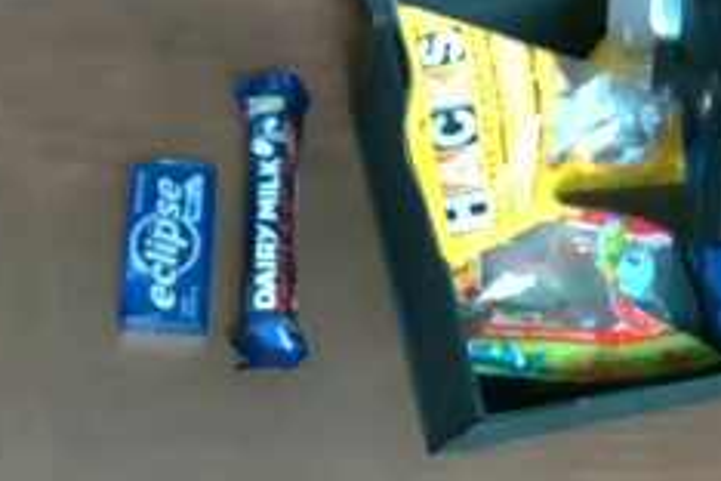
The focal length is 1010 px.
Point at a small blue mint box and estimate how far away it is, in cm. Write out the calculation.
Position in the image: (174, 186)
Edges: (164, 331), (172, 161)
Span in pixels = √((172 − 164)² + (331 − 161)²) = 170 px
Actual span ≈ 8.0 cm
Distance = focal length × actual span / span in pixels = 1010 × 8.0 / 170 = 47.5 cm
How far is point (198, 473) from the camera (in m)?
0.452
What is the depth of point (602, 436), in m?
0.484
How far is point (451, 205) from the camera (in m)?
0.435
